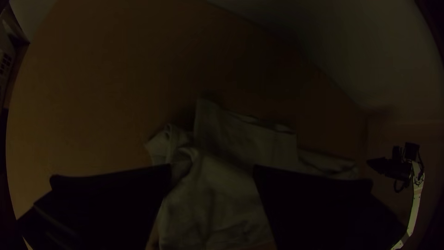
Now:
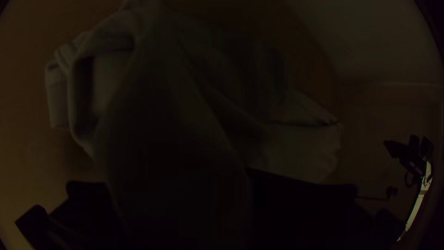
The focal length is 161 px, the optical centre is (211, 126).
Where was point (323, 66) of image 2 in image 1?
[342, 120]
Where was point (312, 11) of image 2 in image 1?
[336, 69]
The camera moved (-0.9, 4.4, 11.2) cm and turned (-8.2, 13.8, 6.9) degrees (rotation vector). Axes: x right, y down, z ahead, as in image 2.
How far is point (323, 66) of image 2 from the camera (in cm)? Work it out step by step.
Match in image 1: (342, 120)
Lens distortion: too large to triangulate
Depth by eye ≈ 34.1 cm
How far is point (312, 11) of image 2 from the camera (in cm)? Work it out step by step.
Match in image 1: (336, 69)
Lens distortion: too large to triangulate
Depth by eye ≈ 26.6 cm
